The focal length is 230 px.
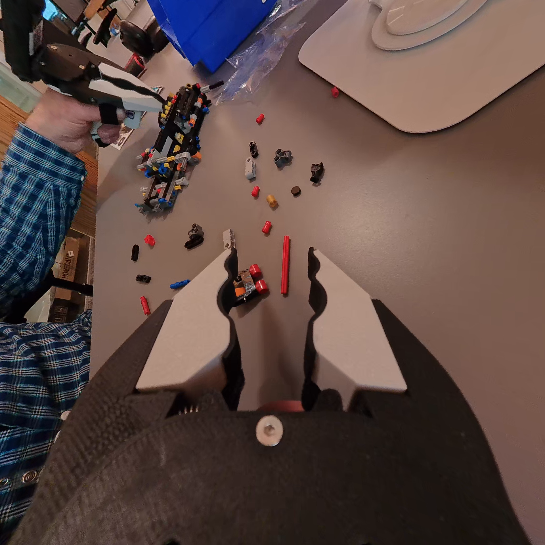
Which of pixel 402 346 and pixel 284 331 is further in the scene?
pixel 284 331

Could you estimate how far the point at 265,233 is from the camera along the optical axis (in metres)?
0.200

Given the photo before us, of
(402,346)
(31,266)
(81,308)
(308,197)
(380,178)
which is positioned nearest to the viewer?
(402,346)

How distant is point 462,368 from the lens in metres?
0.109

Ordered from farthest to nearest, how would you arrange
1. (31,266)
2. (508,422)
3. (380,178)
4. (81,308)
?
(81,308), (31,266), (380,178), (508,422)

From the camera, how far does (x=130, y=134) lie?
0.473 meters

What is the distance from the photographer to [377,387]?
0.062m

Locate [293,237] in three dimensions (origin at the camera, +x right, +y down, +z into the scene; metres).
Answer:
(0.017, -0.028, 0.184)

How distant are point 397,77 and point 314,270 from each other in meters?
0.187

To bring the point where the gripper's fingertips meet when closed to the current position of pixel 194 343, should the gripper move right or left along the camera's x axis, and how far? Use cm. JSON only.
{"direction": "left", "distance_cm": 2.5}

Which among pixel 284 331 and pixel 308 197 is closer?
pixel 284 331

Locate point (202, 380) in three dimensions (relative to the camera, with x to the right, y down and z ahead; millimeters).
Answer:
(-20, 31, 65)

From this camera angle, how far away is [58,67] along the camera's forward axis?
307 mm

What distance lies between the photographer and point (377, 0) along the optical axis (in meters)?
0.221

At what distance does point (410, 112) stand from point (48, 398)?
41.7cm

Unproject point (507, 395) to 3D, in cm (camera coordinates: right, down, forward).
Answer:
(10.2, 5.3, 9.9)

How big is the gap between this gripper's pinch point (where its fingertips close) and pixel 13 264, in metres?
0.496

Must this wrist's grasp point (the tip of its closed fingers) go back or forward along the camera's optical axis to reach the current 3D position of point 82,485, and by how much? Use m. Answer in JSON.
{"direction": "back", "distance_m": 0.108}

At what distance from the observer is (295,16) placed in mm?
306

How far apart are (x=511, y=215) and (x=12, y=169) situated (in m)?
0.584

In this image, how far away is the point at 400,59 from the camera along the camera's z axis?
0.189 meters

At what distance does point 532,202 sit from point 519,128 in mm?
50

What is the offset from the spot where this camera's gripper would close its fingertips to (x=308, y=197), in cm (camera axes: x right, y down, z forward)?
(3.0, -4.7, 3.8)

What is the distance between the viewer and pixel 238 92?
0.302 meters

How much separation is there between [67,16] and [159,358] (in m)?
3.041

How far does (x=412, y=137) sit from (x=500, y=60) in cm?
6.5

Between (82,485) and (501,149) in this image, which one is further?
(501,149)
